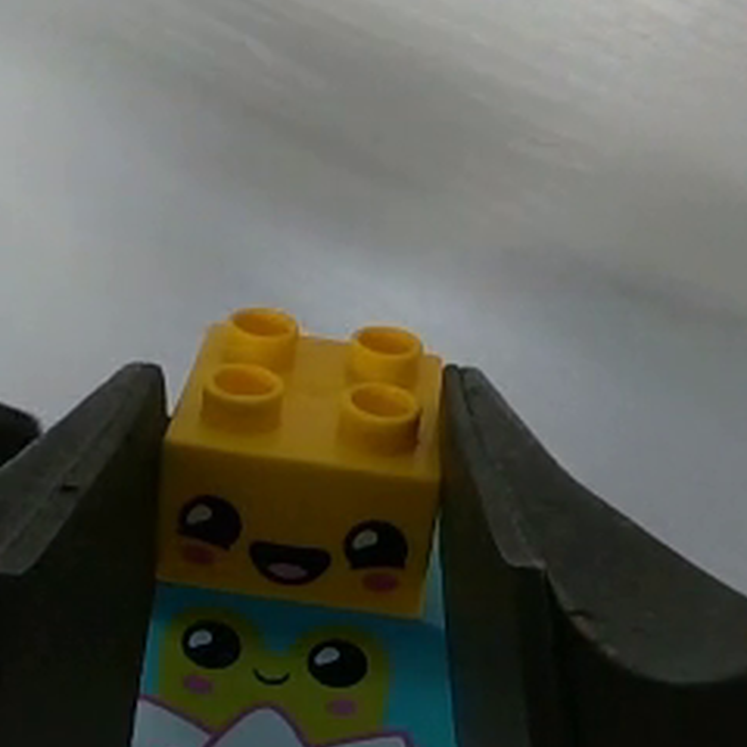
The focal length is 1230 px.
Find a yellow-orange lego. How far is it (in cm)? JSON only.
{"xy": [303, 440], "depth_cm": 13.7}
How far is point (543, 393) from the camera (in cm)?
26.4
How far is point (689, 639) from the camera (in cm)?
7.0
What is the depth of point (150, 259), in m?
0.293
